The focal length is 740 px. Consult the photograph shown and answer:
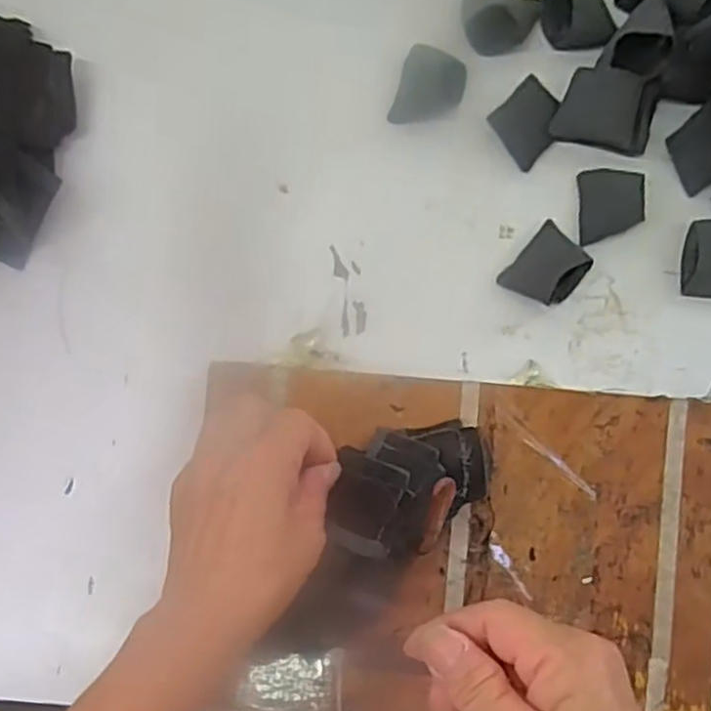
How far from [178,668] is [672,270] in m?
0.327

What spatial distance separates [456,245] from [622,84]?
0.118 m

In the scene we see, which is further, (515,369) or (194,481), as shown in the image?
(515,369)

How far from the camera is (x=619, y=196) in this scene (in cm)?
42.0

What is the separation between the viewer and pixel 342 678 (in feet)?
1.165

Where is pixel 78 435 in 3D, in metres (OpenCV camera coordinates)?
(-0.149, 0.045, 0.406)

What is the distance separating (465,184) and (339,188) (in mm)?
70

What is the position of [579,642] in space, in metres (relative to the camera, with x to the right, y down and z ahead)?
(0.075, 0.096, 0.233)

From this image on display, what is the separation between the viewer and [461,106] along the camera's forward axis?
44.4cm

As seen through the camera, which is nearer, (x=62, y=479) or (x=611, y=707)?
(x=611, y=707)

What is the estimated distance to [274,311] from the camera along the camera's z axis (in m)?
0.418

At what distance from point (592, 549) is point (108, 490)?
0.257m

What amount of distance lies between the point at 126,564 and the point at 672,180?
0.364 metres

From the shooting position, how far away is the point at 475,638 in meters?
0.257

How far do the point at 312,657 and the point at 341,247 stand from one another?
22.2cm

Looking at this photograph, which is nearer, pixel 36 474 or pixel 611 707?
pixel 611 707

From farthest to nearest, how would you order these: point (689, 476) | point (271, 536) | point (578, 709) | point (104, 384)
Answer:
point (104, 384) → point (689, 476) → point (271, 536) → point (578, 709)

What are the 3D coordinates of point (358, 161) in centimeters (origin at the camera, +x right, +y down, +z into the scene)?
(0.3, -10.5, 44.5)

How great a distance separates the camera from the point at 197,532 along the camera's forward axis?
0.315m

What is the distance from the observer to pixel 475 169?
0.439 metres

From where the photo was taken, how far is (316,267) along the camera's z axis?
0.426 m

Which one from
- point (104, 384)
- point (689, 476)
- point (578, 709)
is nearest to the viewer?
point (578, 709)

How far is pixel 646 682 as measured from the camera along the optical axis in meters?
0.347
